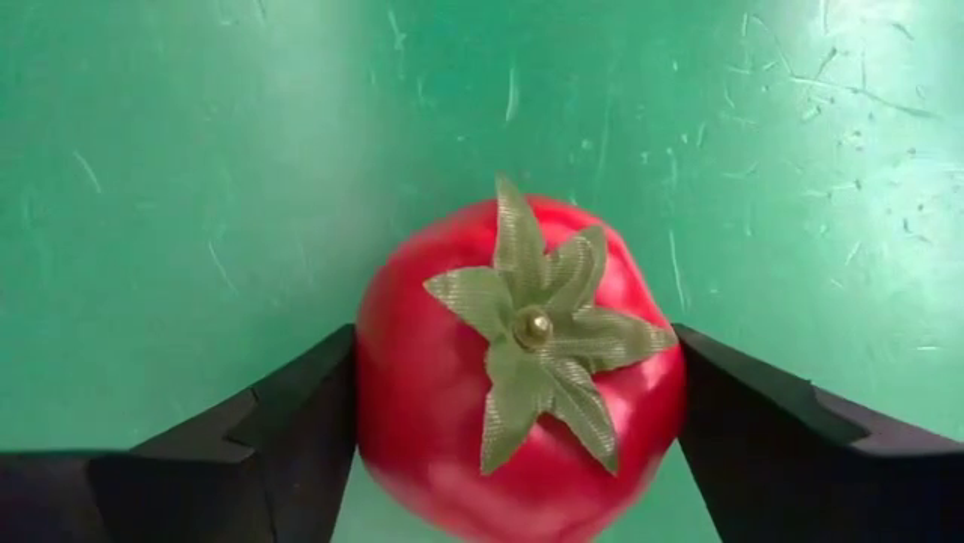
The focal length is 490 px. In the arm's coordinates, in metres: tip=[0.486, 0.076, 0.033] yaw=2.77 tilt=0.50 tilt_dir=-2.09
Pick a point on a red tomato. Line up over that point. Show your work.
Red tomato: at (520, 370)
Where the gripper would land: (528, 352)
Offset right in the image ≈ -0.008 m
Offset up in the image ≈ -0.002 m
Image right, in the arm's axes = (cos(yaw), sin(yaw)) = (cos(2.77), sin(2.77)) = (-0.932, 0.363)
Image up, in the arm's axes = (-sin(yaw), cos(yaw)) = (-0.363, -0.932)
Move = offset right × image right + offset up × image up = -0.008 × (-0.932, 0.363) + (-0.002) × (-0.363, -0.932) = (0.008, -0.001) m
New position = tip + move = (0.486, 0.076) + (0.008, -0.001) = (0.494, 0.075) m
Length of the move = √(0.008² + (-0.001)²) = 0.008 m
Lined up to begin with (within 0.02 m)? 0.008 < 0.02, so yes
